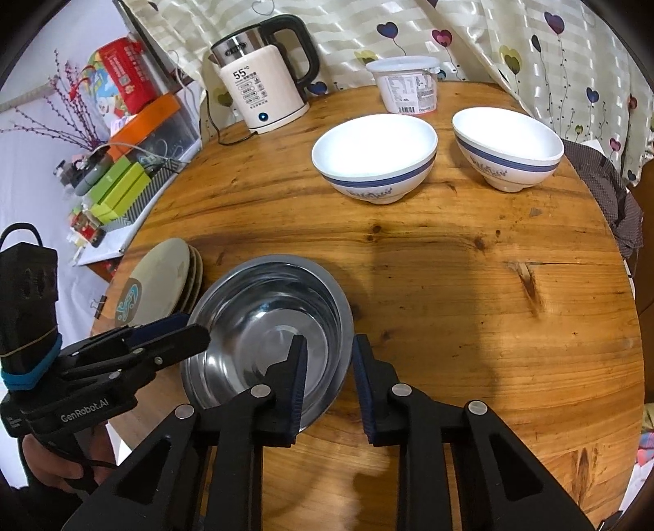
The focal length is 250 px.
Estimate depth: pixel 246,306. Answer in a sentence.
The distance from the camera to pixel 246,306 is 192 millimeters.

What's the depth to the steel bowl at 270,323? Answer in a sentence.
Seen from the camera, the steel bowl at 270,323 lies at a depth of 193 millimeters.

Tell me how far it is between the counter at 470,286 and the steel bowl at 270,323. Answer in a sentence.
Measured point to point, the counter at 470,286 and the steel bowl at 270,323 are 155 millimeters apart.

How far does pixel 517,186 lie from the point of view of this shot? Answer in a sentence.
Along the camera's viewing axis, pixel 517,186 is 168 millimeters out.

